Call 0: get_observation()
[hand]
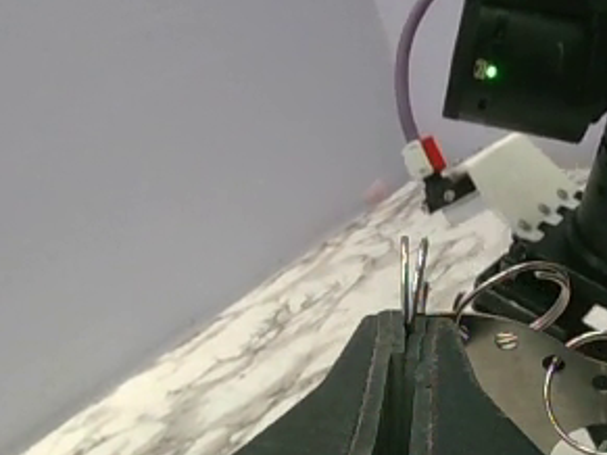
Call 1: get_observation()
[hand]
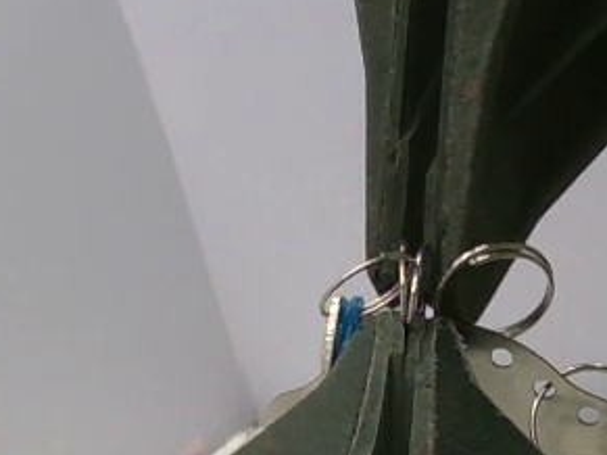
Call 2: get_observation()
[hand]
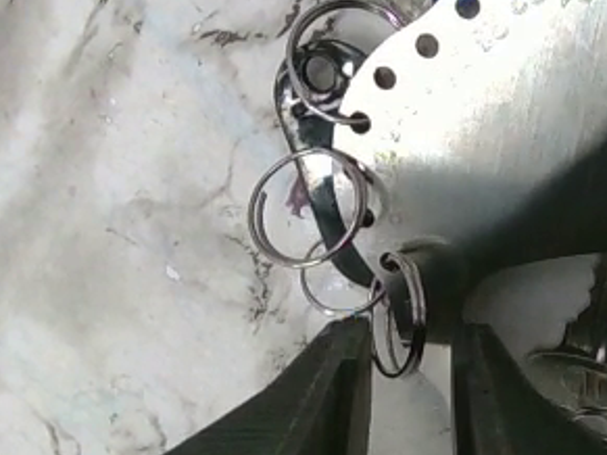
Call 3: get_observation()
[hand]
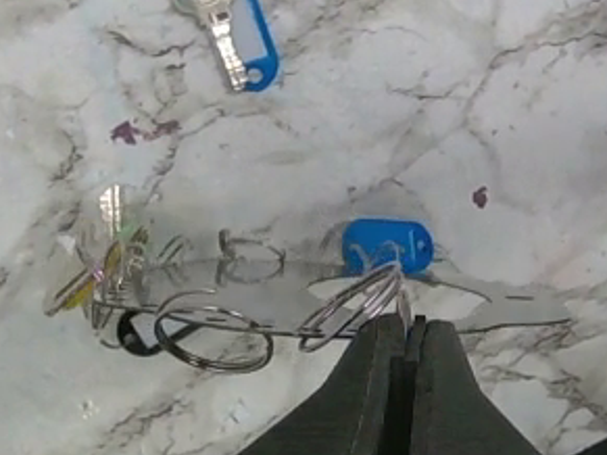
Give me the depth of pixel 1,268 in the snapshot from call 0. 76.7 centimeters
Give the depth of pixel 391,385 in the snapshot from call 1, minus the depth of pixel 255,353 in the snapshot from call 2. -6.5 centimeters
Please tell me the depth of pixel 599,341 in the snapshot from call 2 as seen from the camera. 14.3 centimeters
